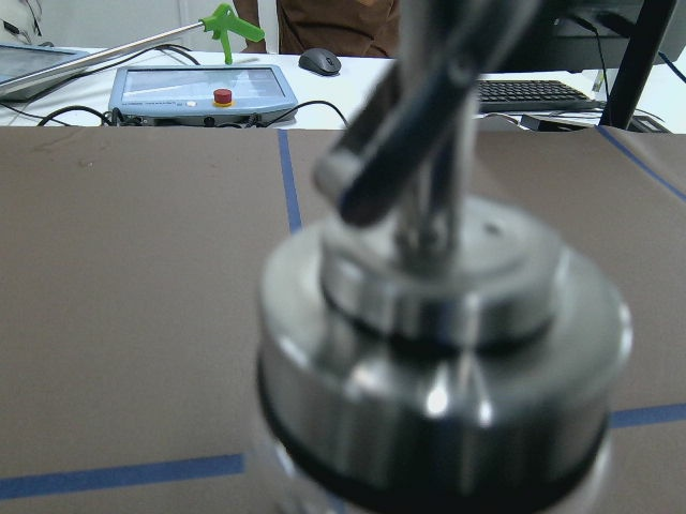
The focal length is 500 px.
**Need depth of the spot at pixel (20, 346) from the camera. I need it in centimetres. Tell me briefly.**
The spot at pixel (20, 346) is at a depth of 28 centimetres.

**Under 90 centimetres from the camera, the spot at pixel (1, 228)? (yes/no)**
yes

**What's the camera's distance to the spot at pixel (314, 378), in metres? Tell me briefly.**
Measured from the camera, the spot at pixel (314, 378) is 0.19 metres away.

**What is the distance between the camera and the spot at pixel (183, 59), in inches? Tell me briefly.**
The spot at pixel (183, 59) is at a depth of 40 inches.

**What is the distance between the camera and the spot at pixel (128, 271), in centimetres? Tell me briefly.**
The depth of the spot at pixel (128, 271) is 34 centimetres.

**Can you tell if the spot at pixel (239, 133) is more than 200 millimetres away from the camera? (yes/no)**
yes

